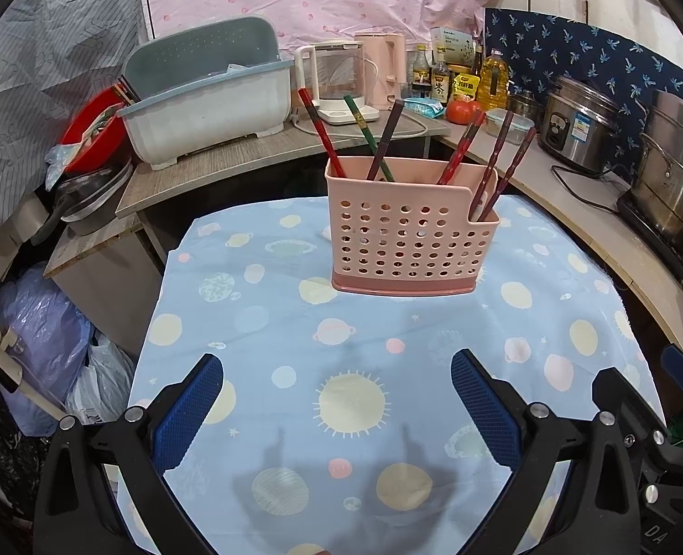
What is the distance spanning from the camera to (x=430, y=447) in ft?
0.694

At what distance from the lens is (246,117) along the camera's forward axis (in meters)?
0.521

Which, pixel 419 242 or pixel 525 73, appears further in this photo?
pixel 525 73

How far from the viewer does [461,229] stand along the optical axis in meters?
0.267

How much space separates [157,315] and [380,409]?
29.9cm

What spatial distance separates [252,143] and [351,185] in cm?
43.9

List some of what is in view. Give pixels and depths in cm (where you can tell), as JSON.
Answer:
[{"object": "pink perforated utensil holder", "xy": [407, 235], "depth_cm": 27.5}, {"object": "blue planet-print tablecloth", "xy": [289, 331], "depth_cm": 30.4}, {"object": "dish rack", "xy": [206, 98], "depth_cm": 44.1}, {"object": "glass kettle", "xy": [339, 80]}]

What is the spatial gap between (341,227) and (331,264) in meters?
0.097

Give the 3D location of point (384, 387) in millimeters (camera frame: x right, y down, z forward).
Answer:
(42, 107, 256)

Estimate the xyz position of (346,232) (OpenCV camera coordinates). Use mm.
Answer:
(5, -46, 285)

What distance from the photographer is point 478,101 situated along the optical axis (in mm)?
769

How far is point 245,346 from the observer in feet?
0.948

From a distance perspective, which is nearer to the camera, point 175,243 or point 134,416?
point 134,416

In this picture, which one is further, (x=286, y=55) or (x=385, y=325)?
(x=286, y=55)

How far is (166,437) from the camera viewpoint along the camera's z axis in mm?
61

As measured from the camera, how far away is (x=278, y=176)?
0.755 metres

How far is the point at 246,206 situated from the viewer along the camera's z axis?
490mm

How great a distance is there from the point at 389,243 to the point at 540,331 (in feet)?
0.737
